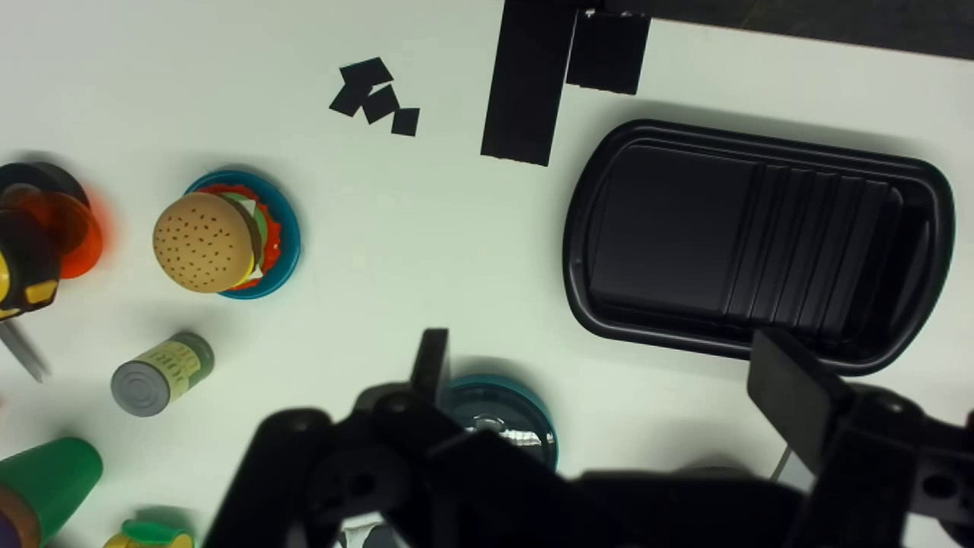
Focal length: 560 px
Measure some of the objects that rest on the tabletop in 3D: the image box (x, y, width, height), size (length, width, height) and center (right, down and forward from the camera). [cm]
- toy tin can: [111, 332, 104, 85], [4.7, 4.0, 6.3], [-24.2, 7.3, 43.0] cm
- orange translucent cup: [4, 191, 99, 88], [7.1, 4.4, 2.4], [-31.8, -3.7, 42.8] cm

